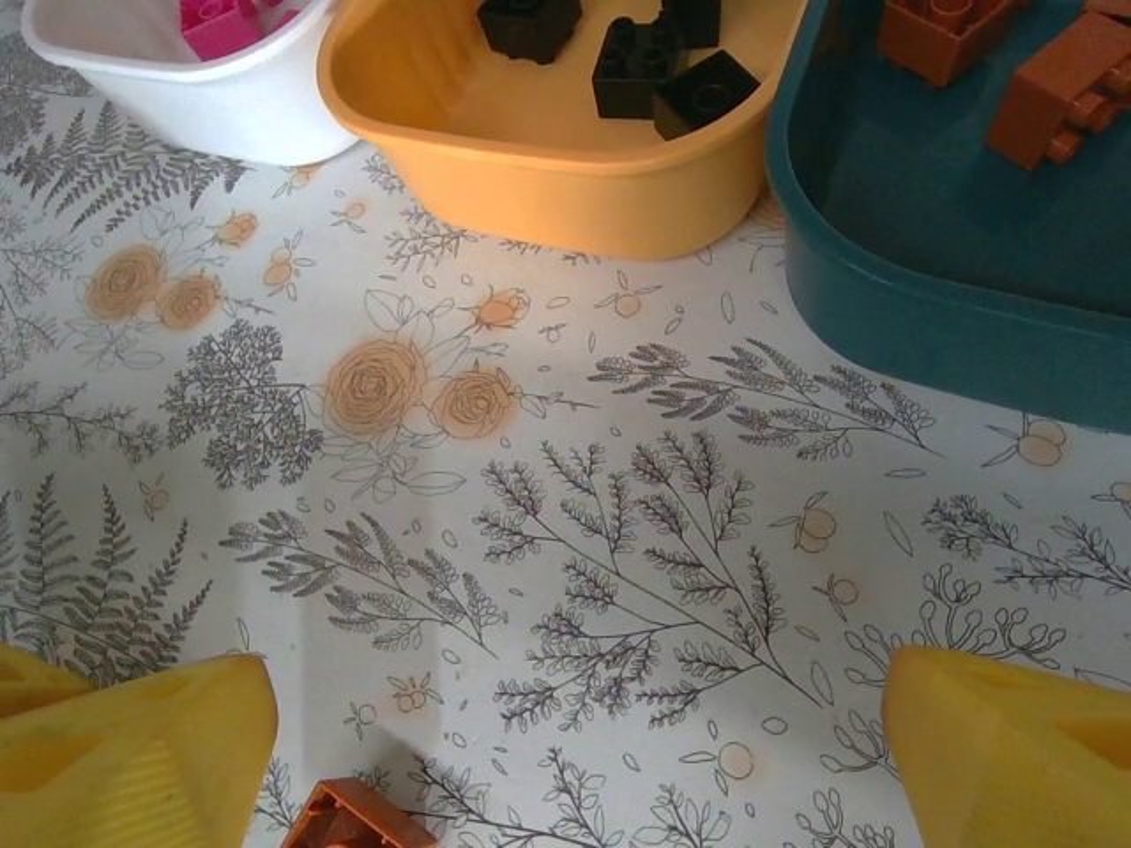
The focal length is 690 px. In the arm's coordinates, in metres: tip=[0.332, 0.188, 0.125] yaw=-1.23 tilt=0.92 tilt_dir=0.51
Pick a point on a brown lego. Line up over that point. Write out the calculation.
Brown lego: pixel (1070, 89)
Where the gripper would land: (661, 727)
Error right in the image ≈ 0.138 m
Error up in the image ≈ 0.167 m
Image right, in the arm's axes = (cos(yaw), sin(yaw)) = (cos(-1.23), sin(-1.23)) = (0.334, -0.942)
Image up, in the arm's axes = (-sin(yaw), cos(yaw)) = (0.942, 0.334)
Move = error right * image right + error up * image up = 0.138 * (0.334, -0.942) + 0.167 * (0.942, 0.334) = (0.203, -0.074) m
Target = tip + move = (0.332, 0.188) + (0.203, -0.074) = (0.535, 0.114) m
Length of the move = sqrt(0.203^2 + (-0.074)^2) = 0.216 m
Lined up already (within 0.02 m)? 0.216 >= 0.02, so no
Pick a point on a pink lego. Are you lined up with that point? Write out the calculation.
Pink lego: pixel (218, 27)
Where the gripper would land: (661, 727)
Error right in the image ≈ -0.192 m
Error up in the image ≈ 0.322 m
Image right, in the arm's axes = (cos(yaw), sin(yaw)) = (cos(-1.23), sin(-1.23)) = (0.334, -0.942)
Image up, in the arm's axes = (-sin(yaw), cos(yaw)) = (0.942, 0.334)
Move = error right * image right + error up * image up = -0.192 * (0.334, -0.942) + 0.322 * (0.942, 0.334) = (0.239, 0.288) m
Target = tip + move = (0.332, 0.188) + (0.239, 0.288) = (0.571, 0.476) m
Length of the move = sqrt(0.239^2 + 0.288^2) = 0.374 m
Lined up (within 0.02 m)? 0.374 >= 0.02, so no
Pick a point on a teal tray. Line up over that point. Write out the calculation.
Teal tray: pixel (986, 260)
Where the gripper would land: (661, 727)
Error right in the image ≈ 0.115 m
Error up in the image ≈ 0.133 m
Image right, in the arm's axes = (cos(yaw), sin(yaw)) = (cos(-1.23), sin(-1.23)) = (0.334, -0.942)
Image up, in the arm's axes = (-sin(yaw), cos(yaw)) = (0.942, 0.334)
Move = error right * image right + error up * image up = 0.115 * (0.334, -0.942) + 0.133 * (0.942, 0.334) = (0.164, -0.064) m
Target = tip + move = (0.332, 0.188) + (0.164, -0.064) = (0.496, 0.124) m
Length of the move = sqrt(0.164^2 + (-0.064)^2) = 0.176 m
Lined up already (within 0.02 m)? 0.176 >= 0.02, so no
